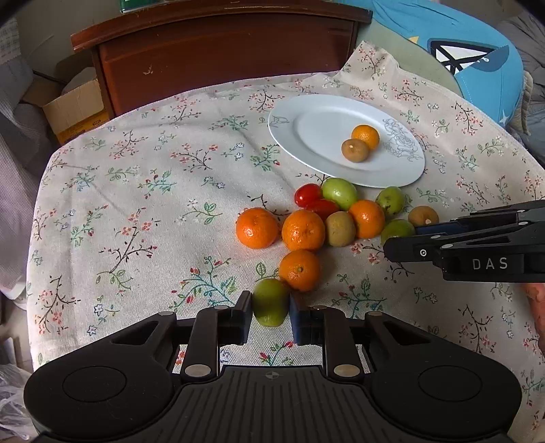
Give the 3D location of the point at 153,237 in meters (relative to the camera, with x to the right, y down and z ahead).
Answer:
(-0.102, 0.002, 0.198)

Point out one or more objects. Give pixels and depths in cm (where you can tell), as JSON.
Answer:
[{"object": "floral cloth", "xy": [136, 204], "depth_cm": 21.8}, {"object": "wooden cabinet", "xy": [221, 61], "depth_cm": 31.4}, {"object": "cardboard box", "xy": [75, 112], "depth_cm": 32.5}, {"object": "blue cushion", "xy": [477, 68]}, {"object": "oval green fruit", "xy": [270, 298], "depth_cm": 14.1}]

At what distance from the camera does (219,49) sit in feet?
0.96

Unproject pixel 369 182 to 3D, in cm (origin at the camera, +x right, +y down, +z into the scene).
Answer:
(9.5, -5.2, 23.3)

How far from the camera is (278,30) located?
305 mm

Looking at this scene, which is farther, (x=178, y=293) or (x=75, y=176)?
(x=75, y=176)

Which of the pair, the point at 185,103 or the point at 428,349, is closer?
the point at 428,349

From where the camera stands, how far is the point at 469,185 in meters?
0.27

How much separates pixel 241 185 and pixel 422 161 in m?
0.22

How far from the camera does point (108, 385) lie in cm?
4.6

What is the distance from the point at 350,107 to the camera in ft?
1.10

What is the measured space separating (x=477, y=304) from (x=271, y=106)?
1.153 ft

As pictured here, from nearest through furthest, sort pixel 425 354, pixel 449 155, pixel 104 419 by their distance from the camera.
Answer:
1. pixel 104 419
2. pixel 425 354
3. pixel 449 155

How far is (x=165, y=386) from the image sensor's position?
51 mm

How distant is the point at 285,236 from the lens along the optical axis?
0.597ft

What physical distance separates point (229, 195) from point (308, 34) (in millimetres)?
336

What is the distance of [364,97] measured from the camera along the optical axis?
389mm

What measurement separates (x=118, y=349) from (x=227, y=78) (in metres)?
0.40
